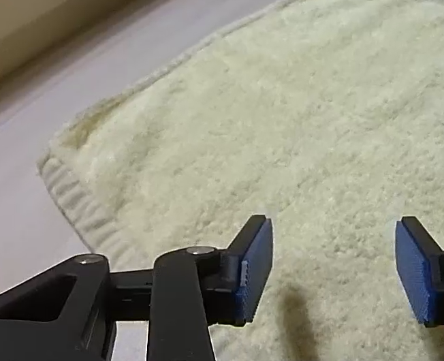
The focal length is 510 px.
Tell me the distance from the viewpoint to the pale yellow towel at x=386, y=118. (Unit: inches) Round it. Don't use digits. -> Nine inches.
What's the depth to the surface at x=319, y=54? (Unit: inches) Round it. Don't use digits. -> Eleven inches.
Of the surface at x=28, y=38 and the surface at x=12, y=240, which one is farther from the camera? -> The surface at x=28, y=38.
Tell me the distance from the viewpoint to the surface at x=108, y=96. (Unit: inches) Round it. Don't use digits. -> Twelve inches.
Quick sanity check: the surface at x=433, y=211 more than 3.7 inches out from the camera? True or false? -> True.
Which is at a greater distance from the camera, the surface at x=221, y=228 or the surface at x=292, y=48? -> The surface at x=292, y=48.
